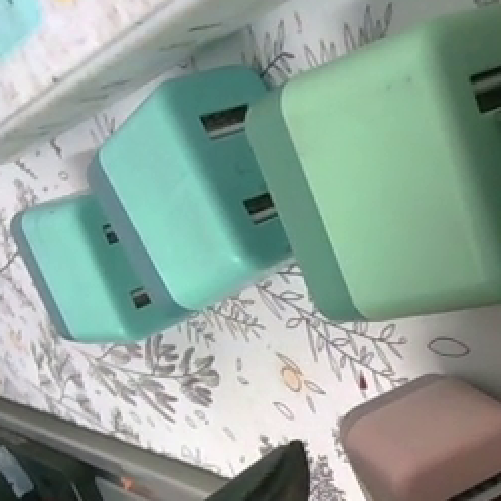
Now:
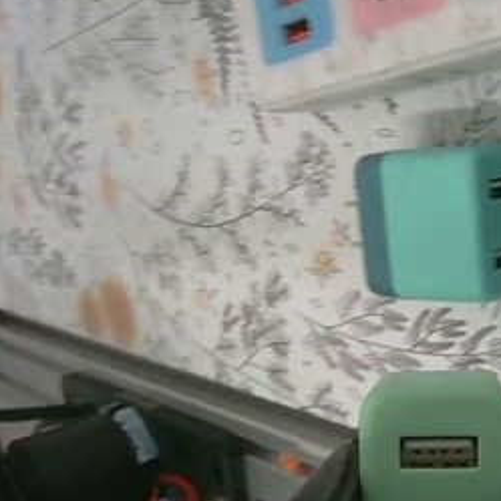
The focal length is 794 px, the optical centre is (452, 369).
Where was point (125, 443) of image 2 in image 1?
[1, 481]
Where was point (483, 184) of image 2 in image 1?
[95, 232]
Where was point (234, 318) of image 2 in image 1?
[40, 356]
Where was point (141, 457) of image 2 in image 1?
[18, 492]
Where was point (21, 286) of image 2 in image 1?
out of view
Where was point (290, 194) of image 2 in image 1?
hidden
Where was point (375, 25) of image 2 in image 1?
out of view
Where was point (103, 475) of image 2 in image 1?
out of view
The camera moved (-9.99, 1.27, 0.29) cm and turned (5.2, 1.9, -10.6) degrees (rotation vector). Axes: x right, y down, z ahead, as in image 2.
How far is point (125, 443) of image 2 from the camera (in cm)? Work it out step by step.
Match in image 1: (1, 481)
Lens distortion: too large to triangulate
Depth: about 40.9 cm
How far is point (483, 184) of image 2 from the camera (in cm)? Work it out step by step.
Match in image 1: (95, 232)
Lens distortion: small
Without the rotation = (95, 232) rotated by (-5.2, -1.9, 10.6) degrees = (94, 238)
Parallax in x = 94 - 483 = -389 px
Pixels from centre = 94 - 452 = -358 px
Depth = (focal length * move right - pixels from centre * move ahead) / parallax = (794 * (-9.99) - (-358) * 0.29) / (-389) = (-7932.06 - (-103.82)) / (-389) = -7828.24 / (-389) = 20.1 cm
